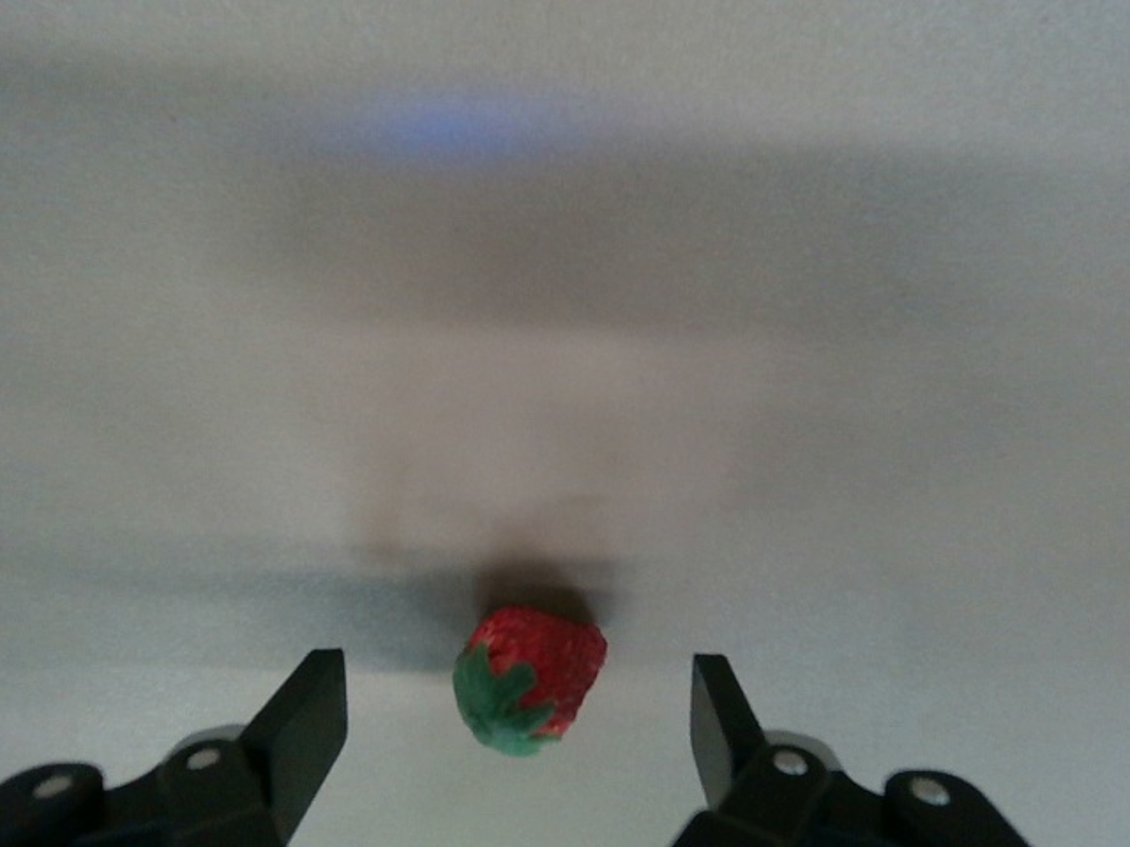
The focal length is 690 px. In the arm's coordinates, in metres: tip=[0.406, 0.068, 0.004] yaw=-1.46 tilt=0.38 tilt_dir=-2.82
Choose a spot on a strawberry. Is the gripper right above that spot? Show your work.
Strawberry: pixel (527, 669)
Going straight down, the gripper lands at: (524, 674)
Offset right in the image ≈ 0.001 m
Offset up in the image ≈ 0.010 m
Image right, in the arm's axes = (cos(yaw), sin(yaw)) = (cos(-1.46), sin(-1.46)) = (0.111, -0.994)
Image up, in the arm's axes = (-sin(yaw), cos(yaw)) = (0.994, 0.111)
Move = offset right × image right + offset up × image up = 0.001 × (0.111, -0.994) + 0.010 × (0.994, 0.111) = (0.010, 0.000) m
Goal = tip + move = (0.406, 0.068) + (0.010, 0.000) = (0.416, 0.068) m
Distance to move = √(0.010² + 0.000²) = 0.010 m
Lined up (within 0.02 m)? 0.010 < 0.02, so yes
